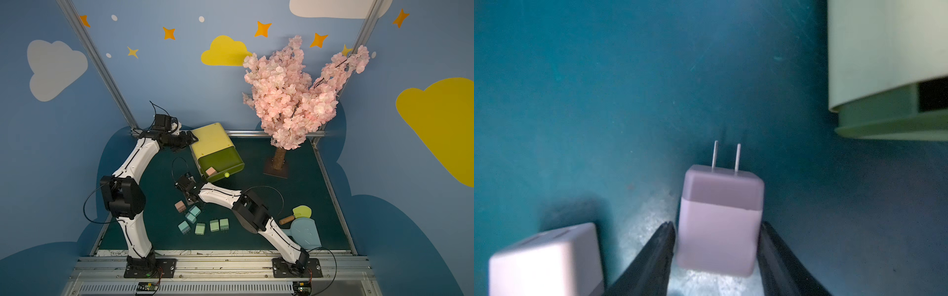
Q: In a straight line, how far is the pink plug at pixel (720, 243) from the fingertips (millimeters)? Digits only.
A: 15
